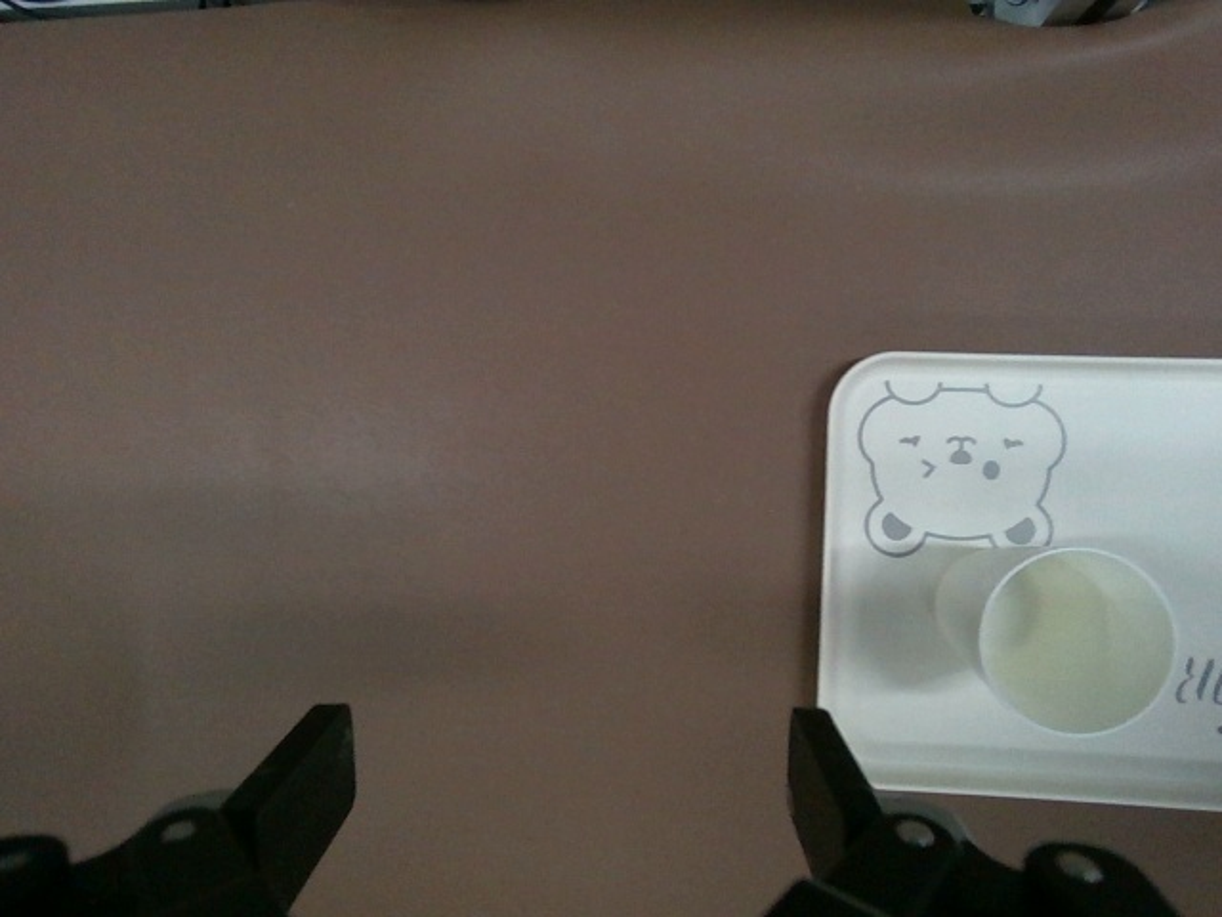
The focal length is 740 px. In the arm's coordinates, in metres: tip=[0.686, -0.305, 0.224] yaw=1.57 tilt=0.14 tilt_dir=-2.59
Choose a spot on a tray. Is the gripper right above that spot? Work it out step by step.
Tray: pixel (1096, 447)
Spot straight below the gripper: (632, 597)
Error right in the image ≈ 0.238 m
Error up in the image ≈ 0.073 m
Image right, in the arm's axes = (cos(yaw), sin(yaw)) = (cos(1.57), sin(1.57)) = (0.001, 1.000)
Image up, in the arm's axes = (-sin(yaw), cos(yaw)) = (-1.000, 0.001)
Move = error right × image right + error up × image up = 0.238 × (0.001, 1.000) + 0.073 × (-1.000, 0.001) = (-0.073, 0.238) m
Target = tip + move = (0.686, -0.305) + (-0.073, 0.238) = (0.613, -0.067) m
Distance to move = √((-0.073)² + 0.238²) = 0.249 m
Lined up (within 0.02 m)? 0.249 ≥ 0.02, so no
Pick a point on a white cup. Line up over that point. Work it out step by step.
White cup: pixel (1062, 629)
Spot straight below the gripper: (632, 597)
Error right in the image ≈ 0.220 m
Error up in the image ≈ -0.019 m
Image right, in the arm's axes = (cos(yaw), sin(yaw)) = (cos(1.57), sin(1.57)) = (0.001, 1.000)
Image up, in the arm's axes = (-sin(yaw), cos(yaw)) = (-1.000, 0.001)
Move = error right × image right + error up × image up = 0.220 × (0.001, 1.000) + (-0.019) × (-1.000, 0.001) = (0.019, 0.220) m
Target = tip + move = (0.686, -0.305) + (0.019, 0.220) = (0.705, -0.085) m
Distance to move = √(0.019² + 0.220²) = 0.221 m
Already lined up (within 0.02 m)? 0.221 ≥ 0.02, so no
